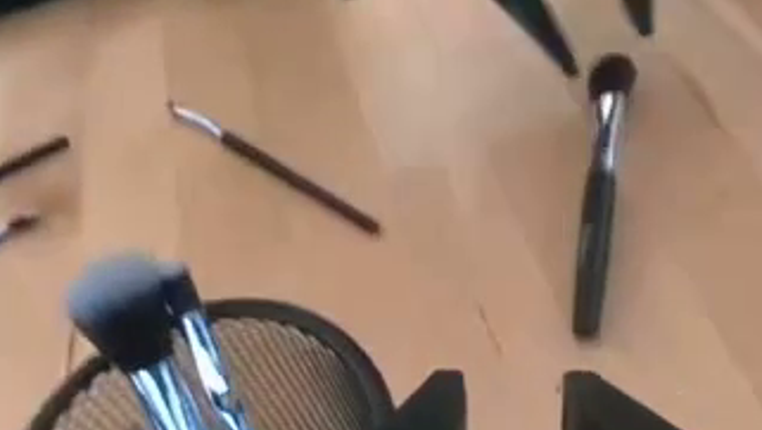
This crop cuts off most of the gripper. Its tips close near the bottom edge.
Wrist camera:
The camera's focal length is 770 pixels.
<question>Which ways, and how much each, should the gripper shift so its fingertips land on the dark-handled makeup brush at 616,74 in m? Number only. Positive means left and up and forward.</question>
<answer>-0.064, 0.028, 0.264</answer>
<question>Say whether the silver ferrule at 167,397 is less than 0.06 metres from the pincer tips. Yes or no?</question>
<answer>No.</answer>
